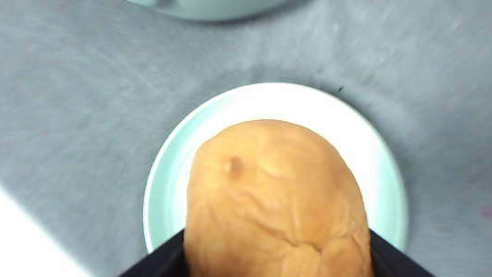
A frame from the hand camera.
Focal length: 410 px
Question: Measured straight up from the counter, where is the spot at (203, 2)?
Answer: ~2.5 in

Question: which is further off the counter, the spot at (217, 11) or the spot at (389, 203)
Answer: the spot at (217, 11)

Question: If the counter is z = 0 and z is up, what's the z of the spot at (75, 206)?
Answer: ~0.0 in

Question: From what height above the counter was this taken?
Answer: ~13.8 in

